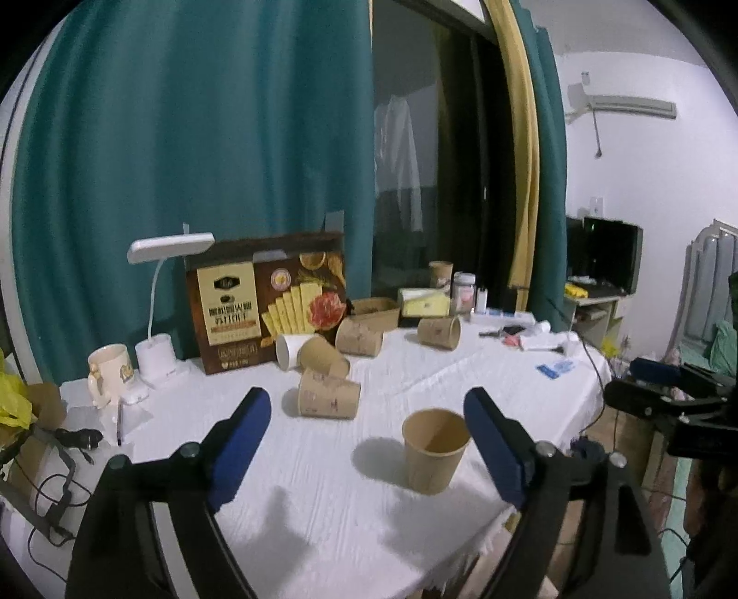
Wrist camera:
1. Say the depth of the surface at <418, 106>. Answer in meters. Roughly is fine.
1.28 meters.
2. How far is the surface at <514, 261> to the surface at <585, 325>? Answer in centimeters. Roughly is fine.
64 centimeters.
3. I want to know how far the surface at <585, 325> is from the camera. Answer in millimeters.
1174 millimeters.
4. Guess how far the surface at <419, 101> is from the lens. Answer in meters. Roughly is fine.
1.27 meters.
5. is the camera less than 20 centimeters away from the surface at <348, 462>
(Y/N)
N.
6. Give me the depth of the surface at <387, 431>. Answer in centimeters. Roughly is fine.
38 centimeters.
